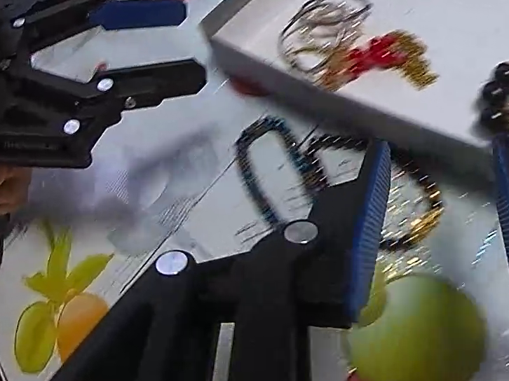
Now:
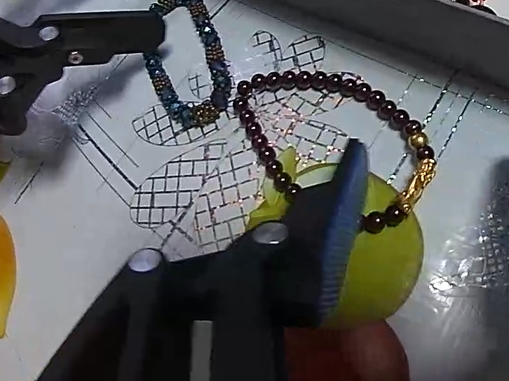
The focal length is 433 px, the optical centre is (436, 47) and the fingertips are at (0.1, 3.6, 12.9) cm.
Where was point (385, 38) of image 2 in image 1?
[452, 168]
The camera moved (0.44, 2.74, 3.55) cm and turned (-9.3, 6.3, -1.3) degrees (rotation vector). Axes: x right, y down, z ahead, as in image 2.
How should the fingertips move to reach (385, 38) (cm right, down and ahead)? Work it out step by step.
Match in image 1: (452, 168)
Lens distortion: too large to triangulate
Depth ≈ 15.2 cm
Right of the camera = (x - centre x) × depth / focal length = (385 - 436) × 15.2 / 433 = -1.8 cm
Down from the camera = (y - centre y) × depth / focal length = (38 - 47) × 15.2 / 433 = -0.3 cm
Offset = (right, down, depth) - fingertips = (-1.8, -0.3, 15.2) - (0.1, 3.6, 12.9) = (-1.9, -3.9, 2.3) cm
Is that point where the fingertips would close? no
